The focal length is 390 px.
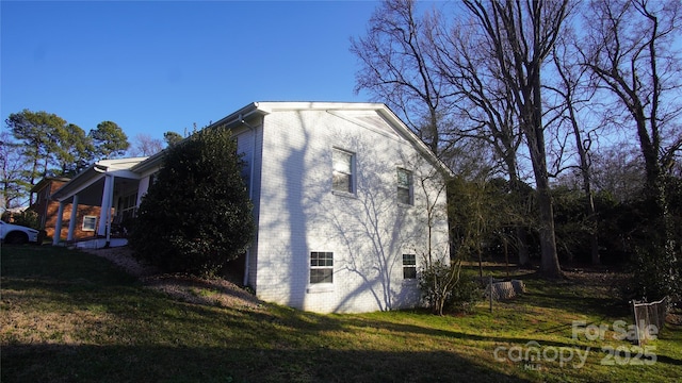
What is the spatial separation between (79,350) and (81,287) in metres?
3.16

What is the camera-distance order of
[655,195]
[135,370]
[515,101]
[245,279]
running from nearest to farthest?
[135,370], [245,279], [655,195], [515,101]

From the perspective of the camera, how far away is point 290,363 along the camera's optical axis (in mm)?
5477

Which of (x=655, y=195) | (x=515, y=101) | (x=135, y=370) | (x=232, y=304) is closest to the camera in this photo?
(x=135, y=370)

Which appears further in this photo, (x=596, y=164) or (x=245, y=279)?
(x=596, y=164)

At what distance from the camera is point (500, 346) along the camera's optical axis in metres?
7.80

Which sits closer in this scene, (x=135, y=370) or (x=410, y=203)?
(x=135, y=370)

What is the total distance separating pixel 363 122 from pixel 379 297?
18.1ft

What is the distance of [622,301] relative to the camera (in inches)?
519

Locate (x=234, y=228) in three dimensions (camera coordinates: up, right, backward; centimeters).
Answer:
(-79, -227, -830)

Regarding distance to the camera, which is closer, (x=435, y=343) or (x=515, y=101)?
(x=435, y=343)

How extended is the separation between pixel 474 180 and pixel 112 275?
33.1 feet

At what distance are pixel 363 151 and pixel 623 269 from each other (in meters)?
10.3

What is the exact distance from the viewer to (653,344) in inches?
356

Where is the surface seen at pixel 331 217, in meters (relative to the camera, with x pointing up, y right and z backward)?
(-0.73, -0.25, -10.80)

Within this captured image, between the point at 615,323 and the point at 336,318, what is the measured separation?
8083mm

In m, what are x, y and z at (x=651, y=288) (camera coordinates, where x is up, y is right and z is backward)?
(-3.12, 9.94, -12.40)

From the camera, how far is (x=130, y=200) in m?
19.1

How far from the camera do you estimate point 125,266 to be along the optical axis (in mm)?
9727

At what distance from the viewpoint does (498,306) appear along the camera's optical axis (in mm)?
12516

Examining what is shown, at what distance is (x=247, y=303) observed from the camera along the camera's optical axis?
25.8 ft

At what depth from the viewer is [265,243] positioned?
9094 millimetres

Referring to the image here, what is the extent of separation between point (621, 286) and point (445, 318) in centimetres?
712
